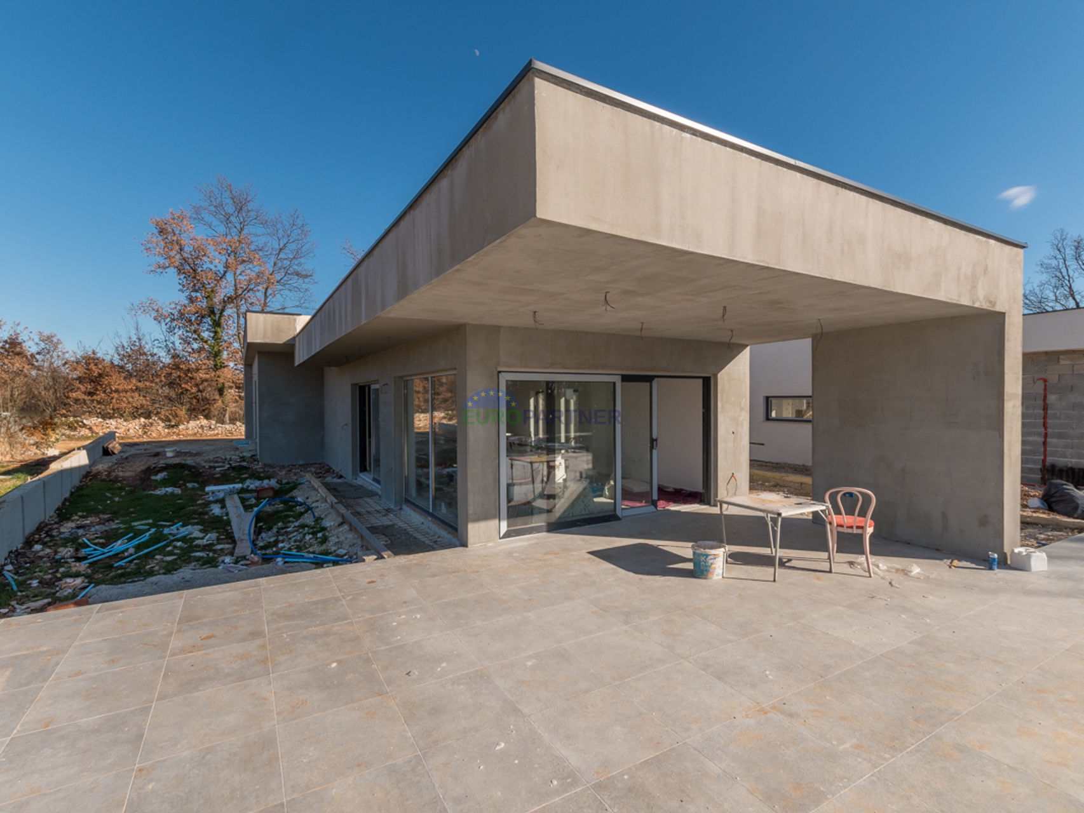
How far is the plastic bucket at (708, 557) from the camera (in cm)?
432.0
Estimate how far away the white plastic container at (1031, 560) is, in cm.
457.8
